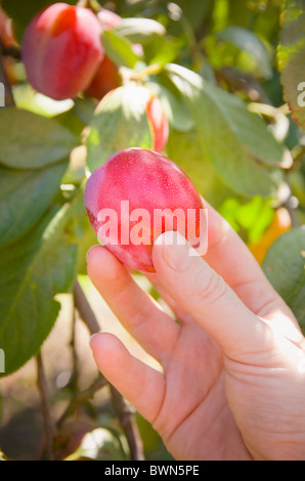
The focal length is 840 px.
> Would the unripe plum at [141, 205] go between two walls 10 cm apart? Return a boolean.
True
